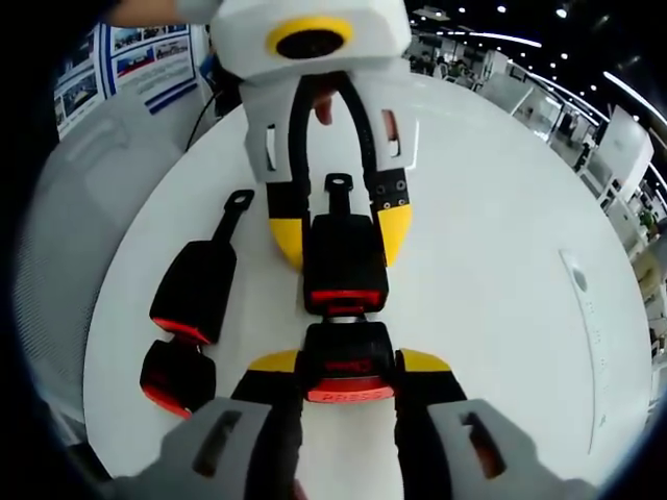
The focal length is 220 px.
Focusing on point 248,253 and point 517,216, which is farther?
point 517,216

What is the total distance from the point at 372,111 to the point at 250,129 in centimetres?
6.8

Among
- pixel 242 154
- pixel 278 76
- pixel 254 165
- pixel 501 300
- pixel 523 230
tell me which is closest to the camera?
pixel 278 76

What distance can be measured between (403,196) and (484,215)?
157mm

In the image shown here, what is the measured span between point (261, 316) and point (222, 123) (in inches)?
17.27

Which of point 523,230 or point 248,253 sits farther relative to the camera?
point 523,230

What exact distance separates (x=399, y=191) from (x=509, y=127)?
0.84 m

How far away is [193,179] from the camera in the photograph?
0.781 ft

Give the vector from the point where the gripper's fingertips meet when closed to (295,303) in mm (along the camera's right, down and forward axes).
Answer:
(-36, -27, 25)

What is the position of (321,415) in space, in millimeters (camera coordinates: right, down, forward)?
(-12, 97, 107)

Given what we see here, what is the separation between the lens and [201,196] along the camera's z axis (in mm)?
217

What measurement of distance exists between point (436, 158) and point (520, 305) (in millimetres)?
230

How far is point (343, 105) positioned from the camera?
405mm

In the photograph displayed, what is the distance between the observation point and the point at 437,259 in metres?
0.18

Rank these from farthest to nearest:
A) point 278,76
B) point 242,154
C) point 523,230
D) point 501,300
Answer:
point 242,154, point 523,230, point 501,300, point 278,76

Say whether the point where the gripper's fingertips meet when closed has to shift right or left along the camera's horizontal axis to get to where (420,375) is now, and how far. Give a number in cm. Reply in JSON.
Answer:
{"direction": "right", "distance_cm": 2.9}

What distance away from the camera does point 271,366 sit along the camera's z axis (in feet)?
0.28

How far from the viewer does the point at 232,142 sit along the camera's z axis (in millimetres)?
298

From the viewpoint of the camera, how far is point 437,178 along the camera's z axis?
0.816ft

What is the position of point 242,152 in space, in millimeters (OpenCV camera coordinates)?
(-144, -148, 273)

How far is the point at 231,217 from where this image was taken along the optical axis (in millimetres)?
188

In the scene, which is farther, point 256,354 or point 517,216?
point 517,216

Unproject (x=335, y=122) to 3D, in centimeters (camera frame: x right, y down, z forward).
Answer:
(-1.1, -23.2, 33.8)

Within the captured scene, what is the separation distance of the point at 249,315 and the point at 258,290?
0.067 ft

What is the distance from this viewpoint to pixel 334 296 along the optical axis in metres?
0.13

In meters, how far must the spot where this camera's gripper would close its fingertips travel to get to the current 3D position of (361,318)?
0.03

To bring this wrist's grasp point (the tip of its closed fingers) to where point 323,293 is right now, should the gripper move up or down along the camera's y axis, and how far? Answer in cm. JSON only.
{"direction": "up", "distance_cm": 3.9}
